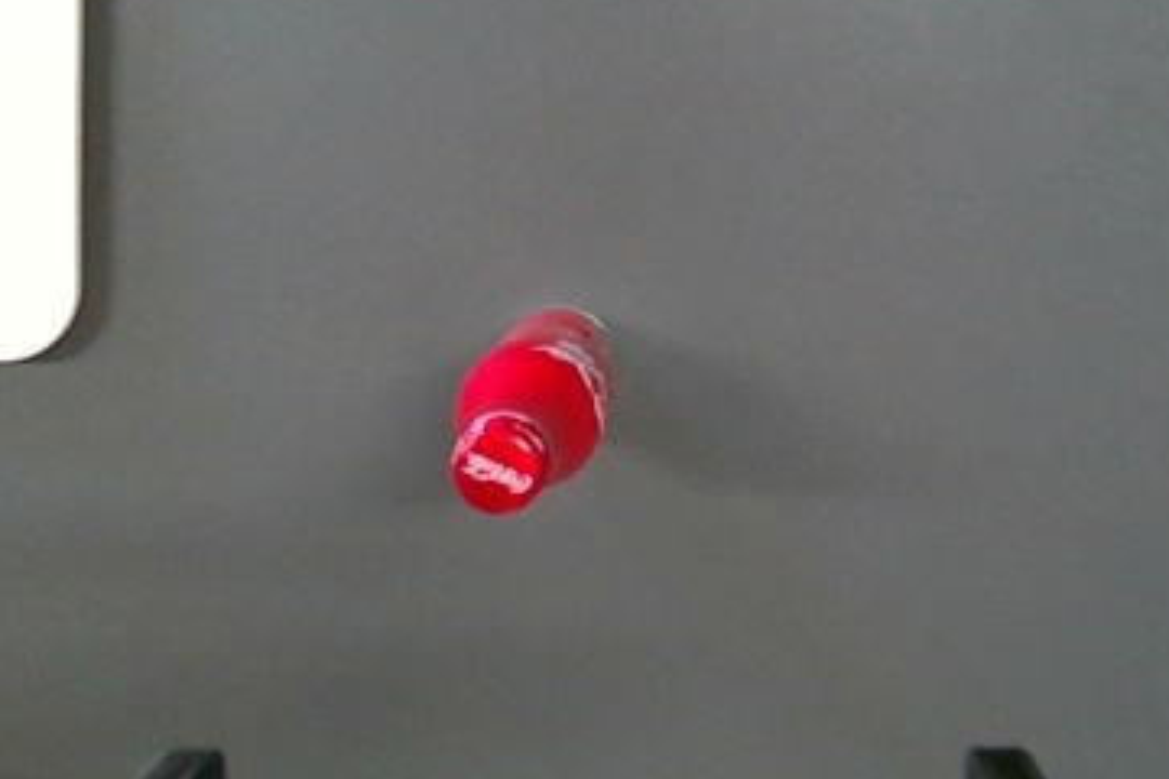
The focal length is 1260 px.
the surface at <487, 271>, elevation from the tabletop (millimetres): 0
